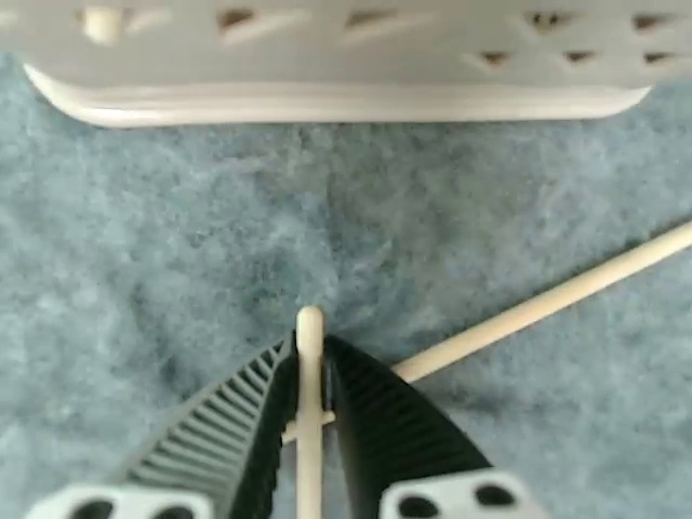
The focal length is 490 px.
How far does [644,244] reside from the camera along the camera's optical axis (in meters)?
0.128

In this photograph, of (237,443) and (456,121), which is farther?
(456,121)

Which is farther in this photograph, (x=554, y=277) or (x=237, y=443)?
(x=554, y=277)

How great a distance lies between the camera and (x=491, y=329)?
12.4cm

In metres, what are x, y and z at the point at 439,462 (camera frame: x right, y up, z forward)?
(0.016, -0.034, 0.082)

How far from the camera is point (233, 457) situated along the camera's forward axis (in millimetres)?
84

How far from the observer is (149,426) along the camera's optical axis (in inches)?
4.58

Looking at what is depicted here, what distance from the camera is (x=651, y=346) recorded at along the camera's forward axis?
0.444ft

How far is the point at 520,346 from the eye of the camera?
0.421ft

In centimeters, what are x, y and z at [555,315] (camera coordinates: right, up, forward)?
(5.5, -1.4, 12.9)

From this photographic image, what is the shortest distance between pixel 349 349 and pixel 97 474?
0.218 feet

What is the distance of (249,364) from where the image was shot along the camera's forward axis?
4.29 inches

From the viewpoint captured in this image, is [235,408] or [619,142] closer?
[235,408]

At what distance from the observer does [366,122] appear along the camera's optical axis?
0.111m

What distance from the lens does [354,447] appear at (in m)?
0.087

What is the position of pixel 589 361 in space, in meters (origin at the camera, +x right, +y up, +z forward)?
(0.066, -0.027, 0.133)

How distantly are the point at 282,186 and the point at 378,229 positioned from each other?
0.025m

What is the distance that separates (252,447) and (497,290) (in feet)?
0.236

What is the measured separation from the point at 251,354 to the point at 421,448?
0.156 feet

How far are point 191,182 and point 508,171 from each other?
2.93 inches

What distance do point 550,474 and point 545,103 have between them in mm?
100
